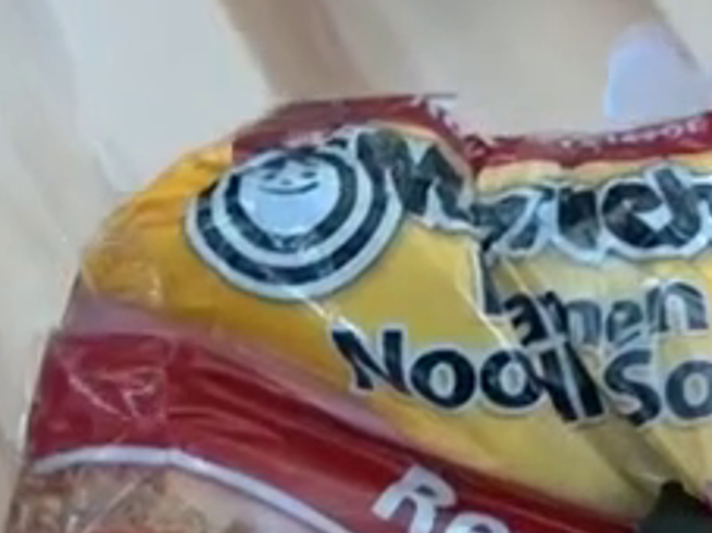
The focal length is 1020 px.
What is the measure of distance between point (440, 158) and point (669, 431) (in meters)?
0.043

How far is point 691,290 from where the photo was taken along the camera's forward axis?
100mm

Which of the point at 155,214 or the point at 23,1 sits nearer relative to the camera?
the point at 155,214

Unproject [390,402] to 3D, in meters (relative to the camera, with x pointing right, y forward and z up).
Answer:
(0.004, 0.108, -0.014)

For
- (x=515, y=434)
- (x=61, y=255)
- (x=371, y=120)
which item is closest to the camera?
(x=515, y=434)

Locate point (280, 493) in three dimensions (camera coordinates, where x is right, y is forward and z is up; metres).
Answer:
(-0.007, 0.110, -0.024)

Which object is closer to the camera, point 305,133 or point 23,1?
point 305,133

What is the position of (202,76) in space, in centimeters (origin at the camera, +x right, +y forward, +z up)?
(-4.1, 31.1, 5.3)

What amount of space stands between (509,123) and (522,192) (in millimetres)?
205

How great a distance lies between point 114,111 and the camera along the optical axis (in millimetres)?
304

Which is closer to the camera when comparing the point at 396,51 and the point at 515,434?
the point at 515,434

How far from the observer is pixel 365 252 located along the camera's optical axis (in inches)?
4.39

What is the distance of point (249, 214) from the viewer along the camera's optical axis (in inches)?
4.60

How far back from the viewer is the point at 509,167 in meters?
0.118

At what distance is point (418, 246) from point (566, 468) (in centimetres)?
2.9

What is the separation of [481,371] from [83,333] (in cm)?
4.5

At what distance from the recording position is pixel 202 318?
0.116 m

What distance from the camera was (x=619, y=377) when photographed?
0.098 m

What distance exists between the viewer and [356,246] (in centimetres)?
11.2

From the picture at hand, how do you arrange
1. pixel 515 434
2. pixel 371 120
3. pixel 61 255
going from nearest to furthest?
1. pixel 515 434
2. pixel 371 120
3. pixel 61 255

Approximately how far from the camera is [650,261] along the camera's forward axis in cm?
10.3

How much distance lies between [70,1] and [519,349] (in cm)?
24.6

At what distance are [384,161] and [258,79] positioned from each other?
0.659 ft
